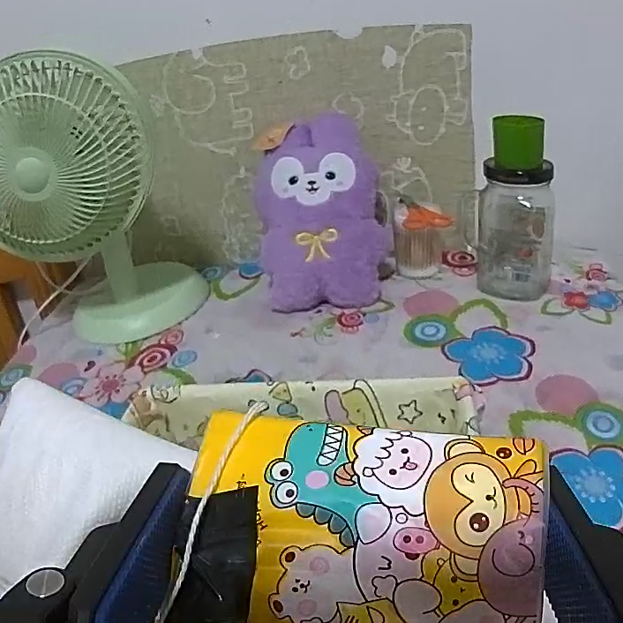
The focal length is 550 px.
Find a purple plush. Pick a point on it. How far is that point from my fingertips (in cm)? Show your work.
Where the fingertips would meet: at (361, 482), depth ≈ 12.9 cm
Purple plush: at (314, 191), depth ≈ 55.0 cm
Ahead = object depth - fingertip depth = 55.0 - 12.9 = 42.1 cm
Right of the fingertips ≈ -4.5 cm
Down from the fingertips ≈ -18.2 cm
Total distance = sqrt(ahead^2 + right^2 + down^2) = sqrt(42.1^2 + (-4.5)^2 + (-18.2)^2) = 46.1 cm
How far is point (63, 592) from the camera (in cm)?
6.9
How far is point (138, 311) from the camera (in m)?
0.56
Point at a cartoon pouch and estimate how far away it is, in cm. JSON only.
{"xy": [397, 546], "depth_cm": 9.3}
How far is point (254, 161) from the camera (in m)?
0.64
